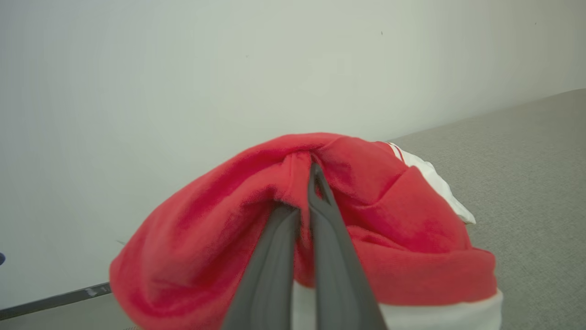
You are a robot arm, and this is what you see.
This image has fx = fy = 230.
[request] The spot at pixel (526, 226) further away than the spot at pixel (93, 164)?
[reply] No.
[request] If I drew a straight line from the spot at pixel (93, 164) to the spot at pixel (472, 74), how long would it be?
[reply] About 104.1 centimetres.
[request] Looking at this photo, what's the depth of the spot at pixel (250, 120)?
[reply] About 59.8 centimetres.
[request] Distance from camera to the spot at pixel (472, 74): does it exceed 30 centimetres?
[reply] Yes.
[request] What's the length of the vector from the spot at pixel (59, 318) to the spot at pixel (385, 126)?
[reply] About 117.2 centimetres.
[request] I'd like the distance from the camera to the spot at pixel (385, 126).
[reply] About 66.7 centimetres.
[request] Say the depth of the spot at pixel (84, 71).
[reply] About 48.3 centimetres.
[request] How far from the camera would you say the spot at pixel (59, 318) is?
[reply] About 66.5 centimetres.
